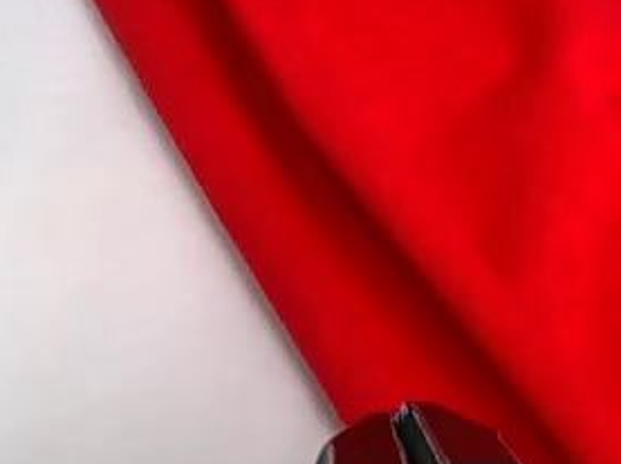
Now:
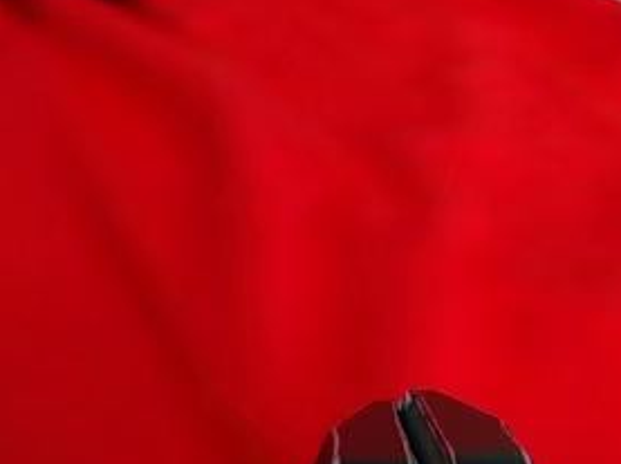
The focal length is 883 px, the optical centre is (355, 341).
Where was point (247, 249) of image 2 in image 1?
[568, 136]
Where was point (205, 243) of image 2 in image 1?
[526, 128]
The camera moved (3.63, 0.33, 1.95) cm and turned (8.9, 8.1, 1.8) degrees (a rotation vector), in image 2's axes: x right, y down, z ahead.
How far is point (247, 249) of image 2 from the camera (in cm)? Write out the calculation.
In image 1: (568, 136)
Lens distortion: small
With the camera's turn undone = (568, 136) rotated by (-8.9, -8.1, -1.8) degrees = (432, 275)
Parallax in x = 432 - 247 = 185 px
Pixels from centre = 432 - 355 = 77 px
Depth = (focal length * move right - pixels from centre * move ahead) / parallax = (883 * 3.63 - 77 * 1.95) / 185 = (3205.29 - 150.15) / 185 = 3055.14 / 185 = 16.5 cm
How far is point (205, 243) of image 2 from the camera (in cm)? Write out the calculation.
In image 1: (526, 128)
Lens distortion: small
With the camera's turn undone = (526, 128) rotated by (-8.9, -8.1, -1.8) degrees = (392, 268)
Parallax in x = 392 - 205 = 187 px
Pixels from centre = 392 - 355 = 37 px
Depth = (focal length * move right - pixels from centre * move ahead) / parallax = (883 * 3.63 - 37 * 1.95) / 187 = (3205.29 - 72.15) / 187 = 3133.14 / 187 = 16.8 cm
